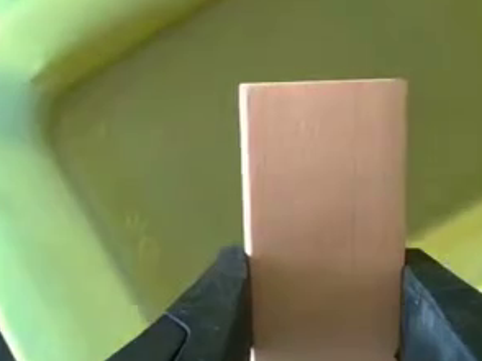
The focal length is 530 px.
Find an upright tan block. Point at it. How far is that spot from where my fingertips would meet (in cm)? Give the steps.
Where the fingertips would meet: pixel (320, 277), depth ≈ 11.0 cm
Upright tan block: pixel (323, 233), depth ≈ 9.3 cm
Ahead = object depth − fingertip depth = 9.3 − 11.0 = -1.7 cm
Right of the fingertips ≈ -0.1 cm
Down from the fingertips ≈ -1.1 cm
Total distance = √(ahead² + right² + down²) = √((-1.7)² + (-0.1)² + (-1.1)²) = 2.0 cm
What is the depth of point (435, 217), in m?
0.18
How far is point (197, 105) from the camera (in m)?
0.18
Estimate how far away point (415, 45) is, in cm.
18.0
